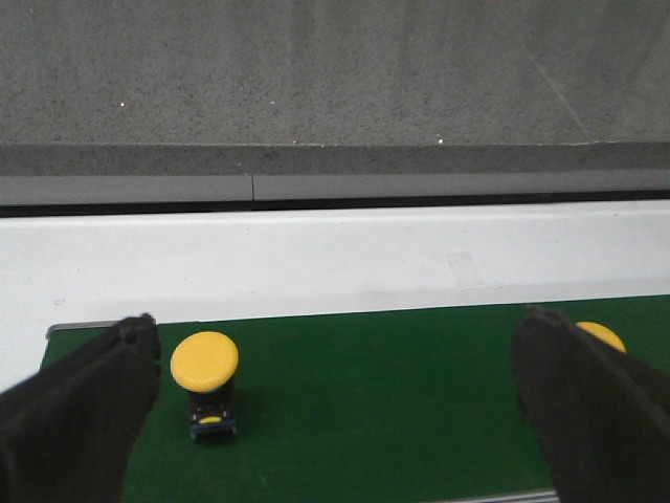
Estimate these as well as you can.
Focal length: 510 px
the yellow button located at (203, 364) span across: 38 mm.
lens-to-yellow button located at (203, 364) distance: 301 mm.
